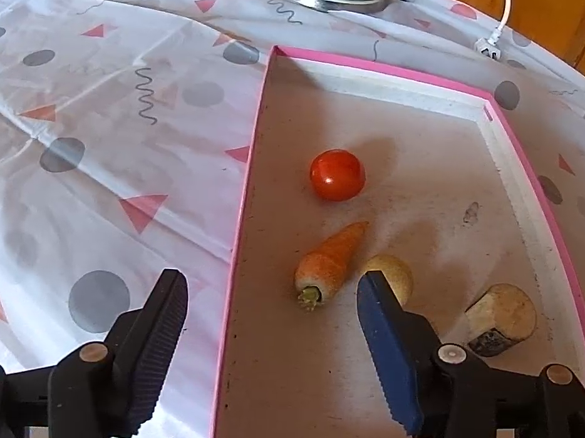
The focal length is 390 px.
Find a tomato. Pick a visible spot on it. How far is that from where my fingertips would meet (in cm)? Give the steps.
Where the fingertips would meet: pixel (269, 275), depth: about 13.1 cm
Tomato: pixel (336, 174), depth: about 20.0 cm
Forward = object depth - fingertip depth = 20.0 - 13.1 = 6.9 cm
Right of the fingertips: about 3.5 cm
Down from the fingertips: about -3.5 cm
Total distance = sqrt(forward^2 + right^2 + down^2) = sqrt(6.9^2 + 3.5^2 + (-3.5)^2) = 8.5 cm
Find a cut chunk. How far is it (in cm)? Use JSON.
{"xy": [502, 318], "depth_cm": 14.7}
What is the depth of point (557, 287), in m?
0.17
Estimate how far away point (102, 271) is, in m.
0.17
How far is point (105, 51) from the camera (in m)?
0.30
